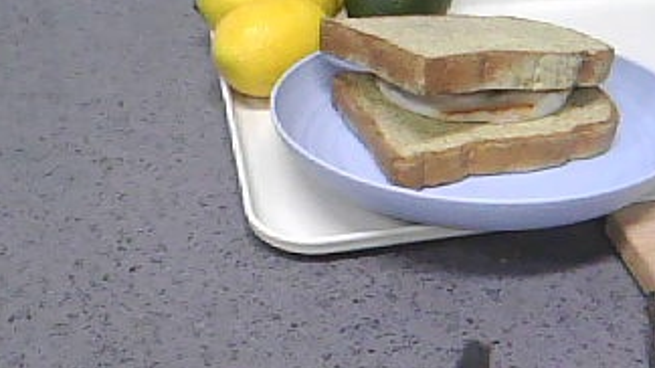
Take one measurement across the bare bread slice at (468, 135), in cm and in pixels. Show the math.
True size ≈ 13.6 cm
Endpoints: (353, 128), (609, 145)
Size in the image = √((609 − 353)² + (145 − 128)²) = 257 px
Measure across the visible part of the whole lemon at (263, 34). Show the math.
True size ≈ 4.6 cm
Endpoints: (238, 8), (291, 63)
Size in the image = √((291 − 238)² + (63 − 8)²) = 76 px
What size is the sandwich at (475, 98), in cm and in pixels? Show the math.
True size ≈ 15.0 cm
Endpoints: (337, 105), (605, 92)
Size in the image = √((605 − 337)² + (105 − 92)²) = 268 px
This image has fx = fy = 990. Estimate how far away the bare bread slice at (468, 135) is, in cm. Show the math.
Distance = focal length × true size ÷ size in the image = 990 × 13.6 ÷ 257 = 52.4 cm
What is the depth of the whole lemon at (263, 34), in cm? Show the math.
Distance = focal length × true size ÷ size in the image = 990 × 4.6 ÷ 76 = 59.9 cm
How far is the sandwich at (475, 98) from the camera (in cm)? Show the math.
Distance = focal length × true size ÷ size in the image = 990 × 15.0 ÷ 268 = 55.4 cm
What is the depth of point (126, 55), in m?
0.636
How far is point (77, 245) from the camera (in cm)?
48.3
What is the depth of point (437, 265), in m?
0.482
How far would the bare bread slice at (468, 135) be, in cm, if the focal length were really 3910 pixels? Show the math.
Distance = focal length × true size ÷ size in the image = 3910 × 13.6 ÷ 257 = 206.9 cm
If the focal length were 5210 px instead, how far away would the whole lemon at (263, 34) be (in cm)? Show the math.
Distance = focal length × true size ÷ size in the image = 5210 × 4.6 ÷ 76 = 315.3 cm
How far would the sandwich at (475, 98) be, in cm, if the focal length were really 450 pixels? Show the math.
Distance = focal length × true size ÷ size in the image = 450 × 15.0 ÷ 268 = 25.2 cm
